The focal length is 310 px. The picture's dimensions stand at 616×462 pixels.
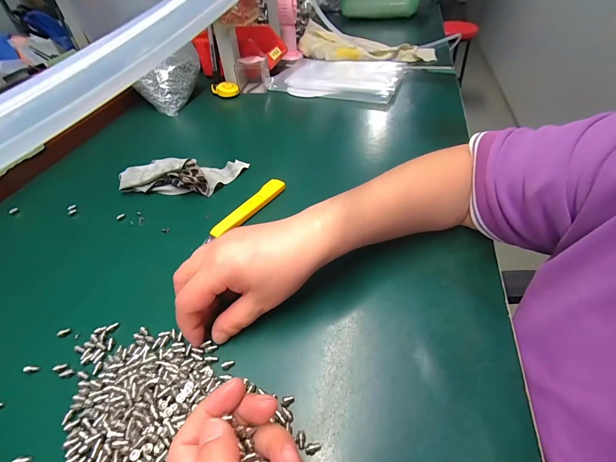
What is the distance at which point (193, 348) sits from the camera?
25.0 centimetres

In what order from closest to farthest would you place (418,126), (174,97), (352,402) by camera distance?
(352,402), (418,126), (174,97)

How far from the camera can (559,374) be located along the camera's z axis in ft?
0.68

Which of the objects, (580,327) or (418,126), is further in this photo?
(418,126)

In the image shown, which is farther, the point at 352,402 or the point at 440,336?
the point at 440,336

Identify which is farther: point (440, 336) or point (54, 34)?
point (54, 34)

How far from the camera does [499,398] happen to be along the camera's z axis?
21.4 cm

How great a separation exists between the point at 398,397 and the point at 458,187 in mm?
191

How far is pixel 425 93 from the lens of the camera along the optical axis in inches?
22.87

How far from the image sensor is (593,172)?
205mm

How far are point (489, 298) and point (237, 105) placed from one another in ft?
1.89

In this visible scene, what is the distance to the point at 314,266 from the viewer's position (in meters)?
0.24

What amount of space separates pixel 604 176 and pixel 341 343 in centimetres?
21.4

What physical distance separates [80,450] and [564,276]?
359 millimetres

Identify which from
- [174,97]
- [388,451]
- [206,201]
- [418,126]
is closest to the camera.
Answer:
[388,451]

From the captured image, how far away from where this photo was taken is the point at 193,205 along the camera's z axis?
1.285 feet

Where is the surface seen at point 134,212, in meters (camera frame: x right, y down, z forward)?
(-0.215, -0.023, 0.380)

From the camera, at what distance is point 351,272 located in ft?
0.95

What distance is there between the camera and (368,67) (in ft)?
2.11

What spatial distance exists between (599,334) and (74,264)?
46.0 cm

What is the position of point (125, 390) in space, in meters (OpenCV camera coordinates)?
(-0.134, 0.117, 0.225)

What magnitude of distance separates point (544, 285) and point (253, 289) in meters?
0.23

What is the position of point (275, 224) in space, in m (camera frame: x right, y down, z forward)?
(-0.028, -0.006, 0.262)
